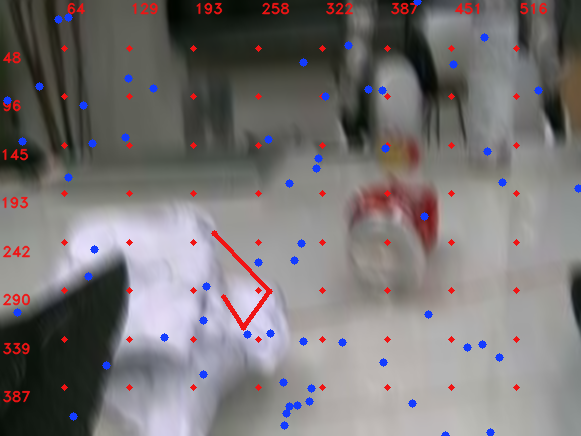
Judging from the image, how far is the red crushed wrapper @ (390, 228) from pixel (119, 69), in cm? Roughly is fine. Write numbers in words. two hundred forty-nine centimetres
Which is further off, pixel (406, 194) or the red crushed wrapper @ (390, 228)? pixel (406, 194)
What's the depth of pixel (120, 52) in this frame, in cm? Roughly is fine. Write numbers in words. two hundred fifty-nine centimetres
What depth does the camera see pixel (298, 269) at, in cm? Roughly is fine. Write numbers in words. forty-three centimetres
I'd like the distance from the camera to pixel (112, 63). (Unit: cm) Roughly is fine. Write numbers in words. two hundred sixty-one centimetres
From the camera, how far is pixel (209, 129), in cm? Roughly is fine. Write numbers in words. two hundred seven centimetres
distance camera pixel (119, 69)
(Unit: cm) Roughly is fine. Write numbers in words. two hundred sixty centimetres
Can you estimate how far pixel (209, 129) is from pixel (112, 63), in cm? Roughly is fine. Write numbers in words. eighty-three centimetres
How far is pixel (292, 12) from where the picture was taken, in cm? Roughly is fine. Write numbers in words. two hundred twenty-eight centimetres
